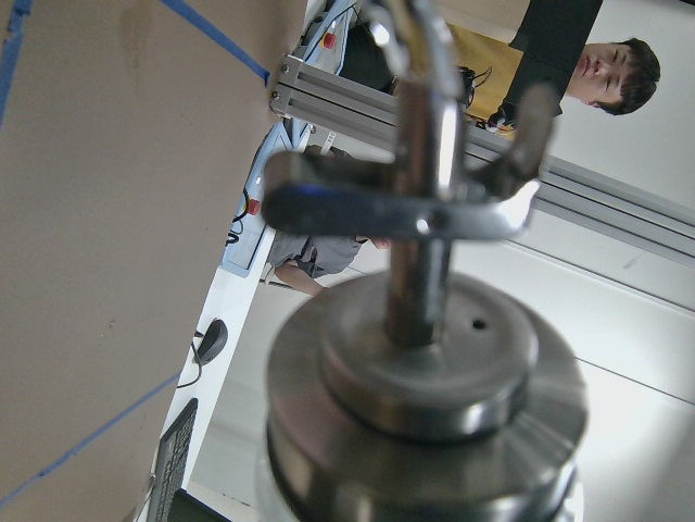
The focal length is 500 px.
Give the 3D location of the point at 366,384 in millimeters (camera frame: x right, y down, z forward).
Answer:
(5, 34, 135)

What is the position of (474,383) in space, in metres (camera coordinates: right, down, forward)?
(0.034, 0.033, 0.135)

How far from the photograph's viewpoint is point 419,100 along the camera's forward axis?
0.13m

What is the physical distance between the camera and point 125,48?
323 mm

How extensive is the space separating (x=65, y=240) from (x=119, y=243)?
6.9cm

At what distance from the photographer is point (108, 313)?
17.10 inches

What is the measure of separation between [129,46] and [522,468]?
1.095 feet

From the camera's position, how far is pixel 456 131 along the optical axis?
0.430 feet

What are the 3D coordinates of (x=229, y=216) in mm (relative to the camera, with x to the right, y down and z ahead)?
(-151, -54, 637)

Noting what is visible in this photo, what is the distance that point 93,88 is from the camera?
309 millimetres

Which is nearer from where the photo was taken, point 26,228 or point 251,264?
point 26,228

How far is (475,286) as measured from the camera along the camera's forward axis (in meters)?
0.17

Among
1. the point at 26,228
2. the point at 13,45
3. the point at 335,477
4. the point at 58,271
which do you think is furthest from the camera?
the point at 58,271

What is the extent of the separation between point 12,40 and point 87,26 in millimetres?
53

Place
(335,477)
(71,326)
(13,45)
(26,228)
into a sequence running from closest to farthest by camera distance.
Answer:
(335,477), (13,45), (26,228), (71,326)

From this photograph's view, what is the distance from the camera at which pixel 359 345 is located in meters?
0.15

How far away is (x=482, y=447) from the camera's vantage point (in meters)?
0.13

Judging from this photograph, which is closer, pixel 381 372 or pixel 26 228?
pixel 381 372

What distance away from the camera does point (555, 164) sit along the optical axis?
56.7 centimetres

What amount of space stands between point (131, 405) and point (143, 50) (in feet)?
1.29

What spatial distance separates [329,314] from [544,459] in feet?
0.24

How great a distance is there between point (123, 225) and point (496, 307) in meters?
0.34
